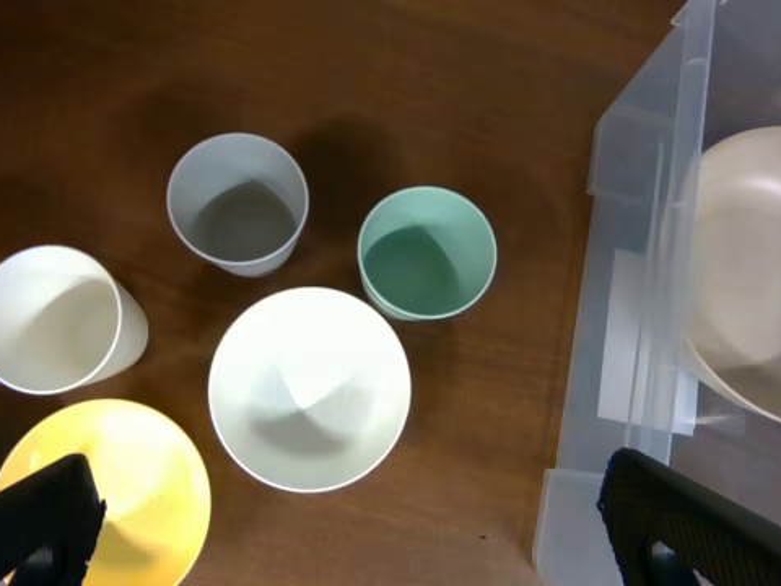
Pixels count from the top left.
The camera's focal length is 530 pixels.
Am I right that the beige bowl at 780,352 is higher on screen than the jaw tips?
yes
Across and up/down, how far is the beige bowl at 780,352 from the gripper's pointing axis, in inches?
12.3 inches right, then 5.3 inches down
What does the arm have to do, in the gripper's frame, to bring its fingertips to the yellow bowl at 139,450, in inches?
5.5 inches left, then 6.6 inches down, then 7.5 inches forward
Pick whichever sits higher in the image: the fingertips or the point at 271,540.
the fingertips
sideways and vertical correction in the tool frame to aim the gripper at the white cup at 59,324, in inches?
7.6 inches left, then 3.8 inches down
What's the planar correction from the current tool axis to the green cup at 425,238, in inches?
1.9 inches right, then 2.1 inches down
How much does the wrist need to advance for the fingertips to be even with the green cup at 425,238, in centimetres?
27.5 centimetres
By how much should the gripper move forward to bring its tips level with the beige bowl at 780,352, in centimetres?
25.8 centimetres
